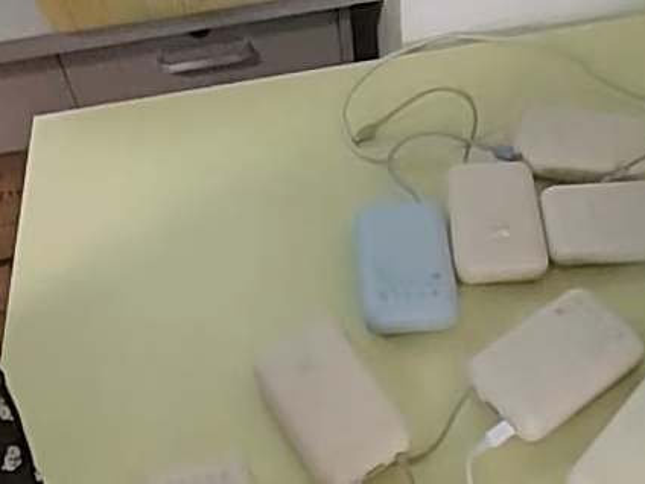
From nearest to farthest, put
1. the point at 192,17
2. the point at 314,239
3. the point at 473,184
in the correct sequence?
the point at 473,184
the point at 314,239
the point at 192,17

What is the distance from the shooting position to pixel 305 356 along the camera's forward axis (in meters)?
0.572

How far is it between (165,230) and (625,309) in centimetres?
38.6

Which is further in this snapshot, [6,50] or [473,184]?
[6,50]

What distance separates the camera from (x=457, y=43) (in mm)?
805

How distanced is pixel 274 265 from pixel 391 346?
0.175 m

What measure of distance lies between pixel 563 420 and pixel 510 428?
3.3 cm

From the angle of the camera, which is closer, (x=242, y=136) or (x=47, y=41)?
(x=242, y=136)

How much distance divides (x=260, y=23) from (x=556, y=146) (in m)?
0.380

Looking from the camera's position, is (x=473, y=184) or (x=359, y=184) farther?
(x=359, y=184)

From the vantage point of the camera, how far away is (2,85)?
38.45 inches

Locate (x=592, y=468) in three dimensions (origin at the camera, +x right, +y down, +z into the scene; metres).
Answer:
(0.152, 0.127, 0.507)

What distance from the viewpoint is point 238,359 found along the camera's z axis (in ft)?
2.304

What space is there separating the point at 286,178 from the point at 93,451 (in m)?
0.269

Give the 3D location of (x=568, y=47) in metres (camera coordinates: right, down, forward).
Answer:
(0.216, -0.171, 0.791)

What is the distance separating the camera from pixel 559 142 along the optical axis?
67.4cm

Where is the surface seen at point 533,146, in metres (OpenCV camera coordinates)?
(0.158, -0.071, 0.674)

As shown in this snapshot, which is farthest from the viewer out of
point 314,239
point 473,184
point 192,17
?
point 192,17

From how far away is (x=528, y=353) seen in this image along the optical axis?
21.98 inches

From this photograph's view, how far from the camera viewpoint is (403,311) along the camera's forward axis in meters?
0.585

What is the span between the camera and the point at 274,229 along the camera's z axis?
75.0cm

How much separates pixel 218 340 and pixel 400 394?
0.209m

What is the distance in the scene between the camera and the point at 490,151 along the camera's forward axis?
0.671m
